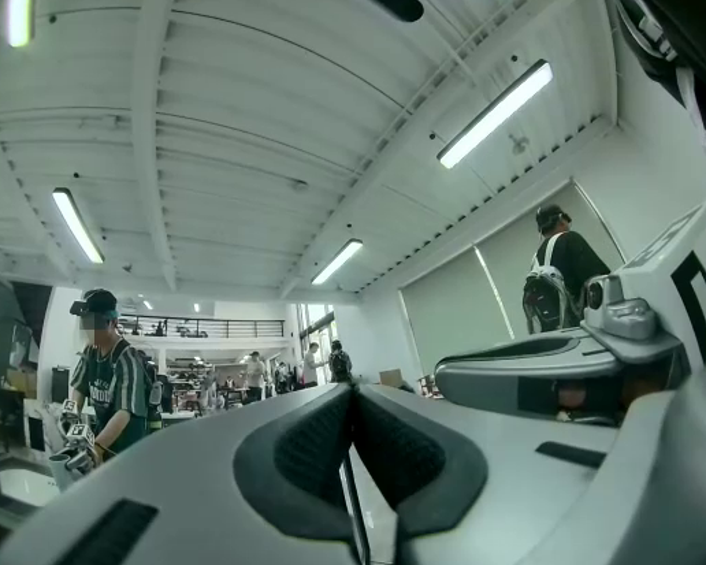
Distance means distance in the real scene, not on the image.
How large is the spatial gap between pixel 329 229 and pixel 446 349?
321.5 cm

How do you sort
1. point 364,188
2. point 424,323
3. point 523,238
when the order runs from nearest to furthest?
point 364,188
point 523,238
point 424,323

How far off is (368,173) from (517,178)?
253.8 cm

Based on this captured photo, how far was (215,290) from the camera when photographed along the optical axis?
3576mm

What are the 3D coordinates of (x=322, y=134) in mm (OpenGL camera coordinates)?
(-278, 1359, -1647)

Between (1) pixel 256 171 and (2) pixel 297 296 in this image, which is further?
(2) pixel 297 296

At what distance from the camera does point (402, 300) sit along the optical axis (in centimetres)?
463.9

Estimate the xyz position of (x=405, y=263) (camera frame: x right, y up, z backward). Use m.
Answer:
(1.154, 0.422, -4.435)

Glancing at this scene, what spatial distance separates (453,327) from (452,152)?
10.406 feet

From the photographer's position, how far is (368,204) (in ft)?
8.639

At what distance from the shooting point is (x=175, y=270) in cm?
286.2

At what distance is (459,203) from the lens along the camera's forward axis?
295.6 cm

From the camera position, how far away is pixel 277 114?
137.3 cm

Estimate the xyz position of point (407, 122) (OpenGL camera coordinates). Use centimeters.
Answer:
(51.5, 151.8, -163.8)

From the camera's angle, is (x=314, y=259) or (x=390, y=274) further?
(x=390, y=274)

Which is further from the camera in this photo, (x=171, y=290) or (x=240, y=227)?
(x=171, y=290)

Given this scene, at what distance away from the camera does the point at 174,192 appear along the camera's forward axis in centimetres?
168.2

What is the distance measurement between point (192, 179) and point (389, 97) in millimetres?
2036

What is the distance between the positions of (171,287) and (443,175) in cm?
471.8

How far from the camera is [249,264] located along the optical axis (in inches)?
129.93

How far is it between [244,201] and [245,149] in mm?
666

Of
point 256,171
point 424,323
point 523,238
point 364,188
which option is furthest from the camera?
point 424,323

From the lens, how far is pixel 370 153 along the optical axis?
1.944m
